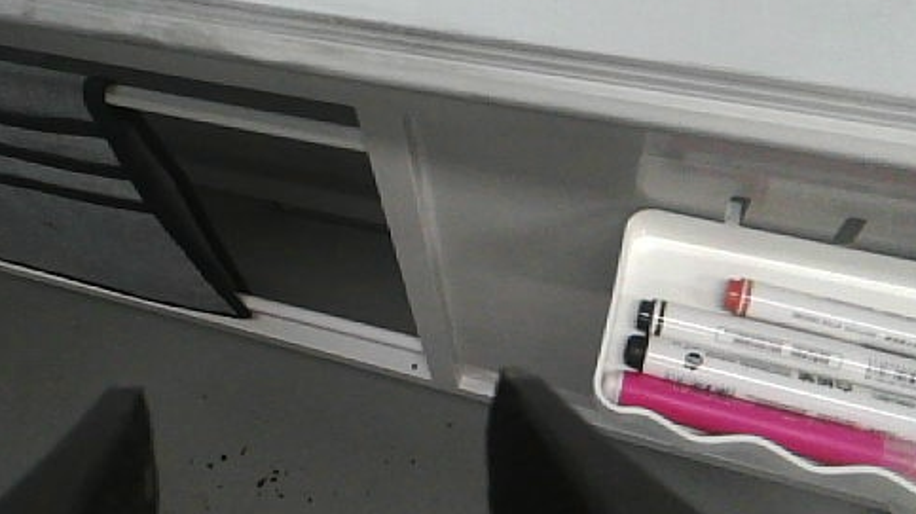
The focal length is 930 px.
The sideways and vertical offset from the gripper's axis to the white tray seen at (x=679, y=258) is 148 millimetres right and 88 millimetres down.
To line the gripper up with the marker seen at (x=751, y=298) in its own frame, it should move 171 millimetres right and 97 millimetres down.
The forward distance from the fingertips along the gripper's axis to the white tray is 245 millimetres.
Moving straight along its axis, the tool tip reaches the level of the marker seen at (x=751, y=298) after 228 millimetres.
